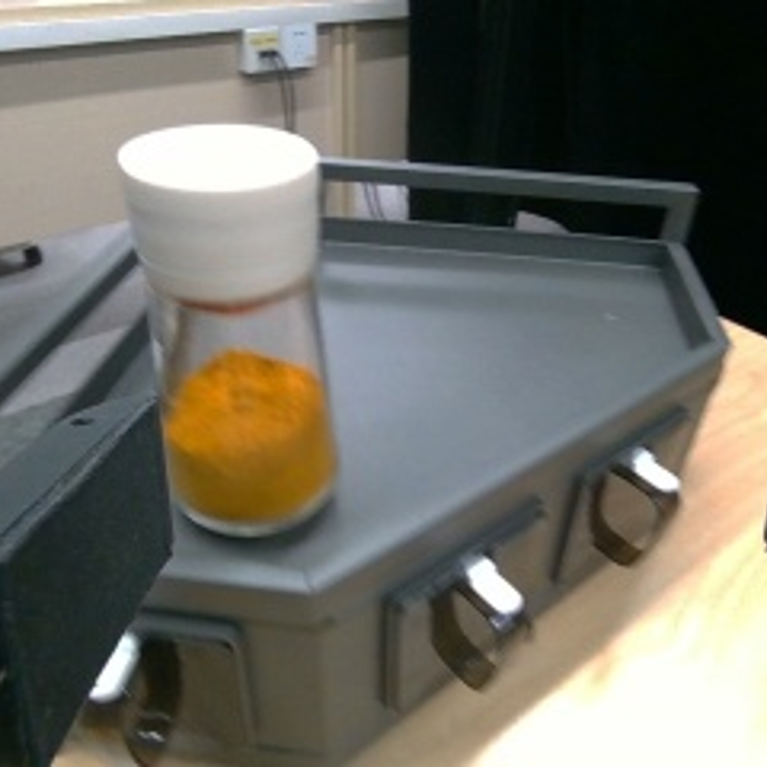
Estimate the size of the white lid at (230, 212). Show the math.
Actual size ≈ 5.0 cm
Endpoints: (129, 212), (317, 212)
Size in the image = 317 - 129 = 188 px
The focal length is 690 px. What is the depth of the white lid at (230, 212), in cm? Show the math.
Depth = focal length × actual size / size in the image = 690 × 5.0 / 188 = 18.4 cm
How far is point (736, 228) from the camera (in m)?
1.113
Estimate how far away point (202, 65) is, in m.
1.499
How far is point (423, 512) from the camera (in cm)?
23.5
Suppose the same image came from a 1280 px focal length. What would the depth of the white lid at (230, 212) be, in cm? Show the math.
Depth = focal length × actual size / size in the image = 1280 × 5.0 / 188 = 34.0 cm
